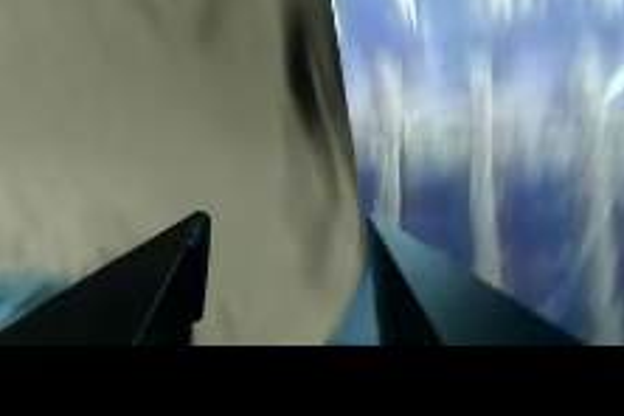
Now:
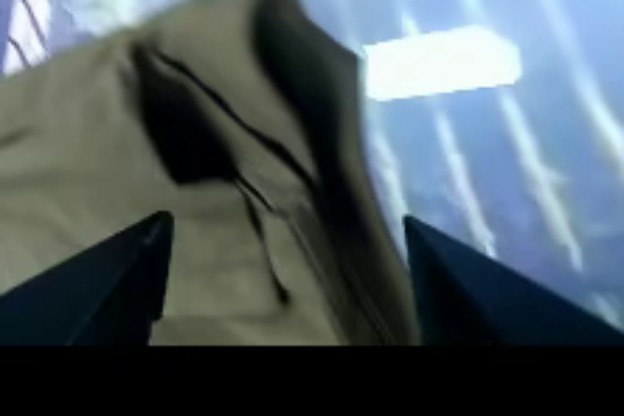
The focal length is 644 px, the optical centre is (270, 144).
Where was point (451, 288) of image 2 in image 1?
on the gripper
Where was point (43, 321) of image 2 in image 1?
on the gripper
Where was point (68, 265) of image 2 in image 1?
on the gripper
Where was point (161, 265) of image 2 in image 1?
on the gripper
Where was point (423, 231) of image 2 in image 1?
on the gripper
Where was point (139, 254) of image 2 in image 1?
on the gripper
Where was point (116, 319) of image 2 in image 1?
on the gripper
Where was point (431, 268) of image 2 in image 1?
on the gripper
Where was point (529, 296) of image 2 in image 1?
on the gripper
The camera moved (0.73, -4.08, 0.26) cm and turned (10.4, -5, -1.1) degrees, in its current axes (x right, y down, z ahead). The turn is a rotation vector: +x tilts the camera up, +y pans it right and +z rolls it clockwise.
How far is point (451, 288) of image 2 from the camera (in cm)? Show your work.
Match in image 1: it moves with the camera, so can't triangulate
Depth ≈ 15.5 cm
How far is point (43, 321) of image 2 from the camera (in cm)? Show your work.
Match in image 1: it moves with the camera, so can't triangulate
Depth ≈ 12.8 cm
